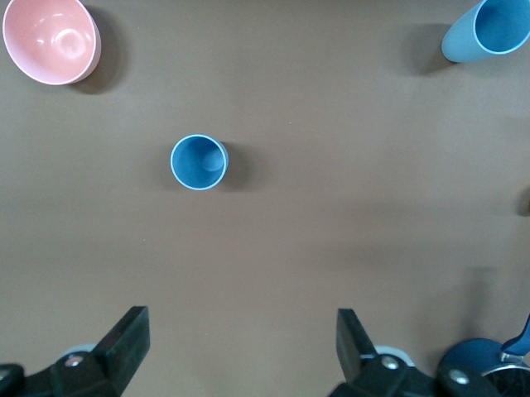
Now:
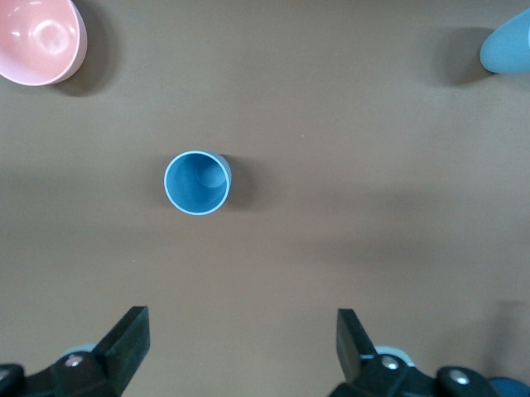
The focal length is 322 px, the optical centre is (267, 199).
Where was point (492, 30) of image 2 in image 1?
[450, 25]
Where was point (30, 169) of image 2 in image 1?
[51, 160]
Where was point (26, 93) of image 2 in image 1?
[48, 93]
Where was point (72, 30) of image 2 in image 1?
[88, 36]
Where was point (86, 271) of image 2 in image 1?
[101, 250]
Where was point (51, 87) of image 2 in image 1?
[70, 86]
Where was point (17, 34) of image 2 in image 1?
[42, 41]
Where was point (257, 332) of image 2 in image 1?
[256, 302]
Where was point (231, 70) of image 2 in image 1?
[226, 67]
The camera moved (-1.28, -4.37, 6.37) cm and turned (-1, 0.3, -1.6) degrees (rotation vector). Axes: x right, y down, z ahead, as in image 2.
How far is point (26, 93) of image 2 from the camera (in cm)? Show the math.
Same point in image 1: (48, 93)
Lens distortion: small
Without the rotation = (48, 93) rotated by (1, -0.3, 1.6) degrees = (47, 80)
Disparity in x = 47 − 26 = 21 px
Pixels from centre = 47 − 267 = -220 px
Depth = (focal length × move right − pixels from centre × move ahead) ÷ disparity = (322 × (-1.28) − (-220) × 6.37) ÷ 21 = (-412.16 − (-1401.4)) ÷ 21 = 989.24 ÷ 21 = 47.1 cm
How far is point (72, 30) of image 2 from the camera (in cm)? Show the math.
Same point in image 1: (88, 36)
Lens distortion: small
Without the rotation = (88, 36) rotated by (1, -0.3, 1.6) degrees = (89, 23)
Disparity in x = 89 − 72 = 17 px
Pixels from centre = 89 − 267 = -178 px
Depth = (focal length × move right − pixels from centre × move ahead) ÷ disparity = (322 × (-1.28) − (-178) × 6.37) ÷ 17 = (-412.16 − (-1133.86)) ÷ 17 = 721.7 ÷ 17 = 42.5 cm
